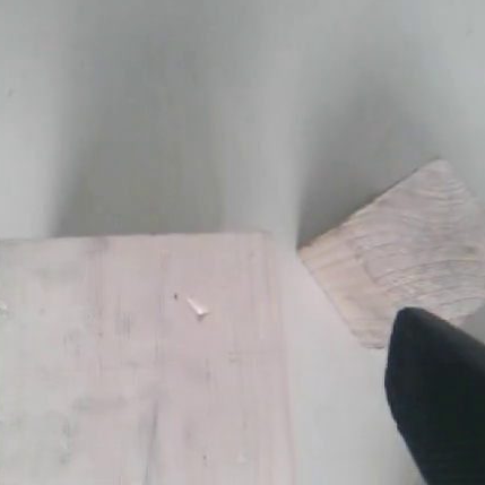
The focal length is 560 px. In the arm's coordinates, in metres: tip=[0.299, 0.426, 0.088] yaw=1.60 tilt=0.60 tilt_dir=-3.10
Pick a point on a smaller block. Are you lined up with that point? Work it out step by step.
Smaller block: pixel (410, 248)
Going straight down, the gripper lands at: (161, 338)
Gap right in the image: about 0.085 m
Gap up in the image: about 0.031 m
Image right, in the arm's axes = (cos(yaw), sin(yaw)) = (cos(1.60), sin(1.60)) = (-0.029, 1.000)
Image up, in the arm's axes = (-sin(yaw), cos(yaw)) = (-1.000, -0.029)
Move = gap right * image right + gap up * image up = 0.085 * (-0.029, 1.000) + 0.031 * (-1.000, -0.029) = (-0.033, 0.084) m
Target = tip + move = (0.299, 0.426) + (-0.033, 0.084) = (0.266, 0.510) m
Distance to move = sqrt((-0.033)^2 + 0.084^2) = 0.090 m
Lined up (within 0.02 m)? 0.090 >= 0.02, so no
